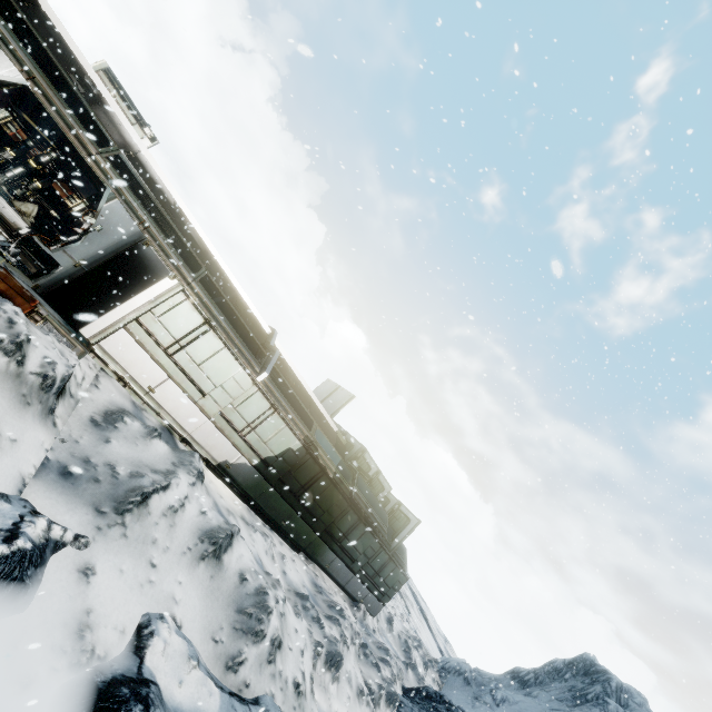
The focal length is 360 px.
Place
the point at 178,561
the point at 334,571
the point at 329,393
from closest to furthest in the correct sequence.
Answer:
the point at 178,561, the point at 334,571, the point at 329,393

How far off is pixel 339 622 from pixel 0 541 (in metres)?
10.4

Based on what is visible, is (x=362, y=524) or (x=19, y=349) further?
(x=362, y=524)

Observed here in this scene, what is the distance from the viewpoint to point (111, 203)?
807cm

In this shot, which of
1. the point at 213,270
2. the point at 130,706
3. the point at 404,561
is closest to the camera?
the point at 130,706

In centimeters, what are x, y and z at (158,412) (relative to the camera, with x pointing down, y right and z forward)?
(164, -575, 1038)

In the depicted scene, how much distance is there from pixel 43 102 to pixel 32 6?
3.70 meters

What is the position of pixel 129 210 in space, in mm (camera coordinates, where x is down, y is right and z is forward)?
(-3731, -5818, 9148)

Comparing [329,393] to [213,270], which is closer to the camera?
[213,270]

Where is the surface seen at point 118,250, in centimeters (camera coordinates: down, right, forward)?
(-264, -597, 895)

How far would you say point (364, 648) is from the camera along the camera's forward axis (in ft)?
44.3

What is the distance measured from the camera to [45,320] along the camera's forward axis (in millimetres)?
7297

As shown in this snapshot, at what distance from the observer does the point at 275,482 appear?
13.0 meters

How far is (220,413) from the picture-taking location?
447 inches

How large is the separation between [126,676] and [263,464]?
808cm

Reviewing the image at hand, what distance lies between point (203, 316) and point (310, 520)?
9134 millimetres

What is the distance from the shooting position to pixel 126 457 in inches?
290

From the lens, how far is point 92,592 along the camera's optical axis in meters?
5.05

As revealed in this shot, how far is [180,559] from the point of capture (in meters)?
6.98

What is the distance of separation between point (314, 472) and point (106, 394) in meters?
7.71

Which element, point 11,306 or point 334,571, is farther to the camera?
point 334,571

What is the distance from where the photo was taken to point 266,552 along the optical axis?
35.7ft

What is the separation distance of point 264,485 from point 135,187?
12.0 m
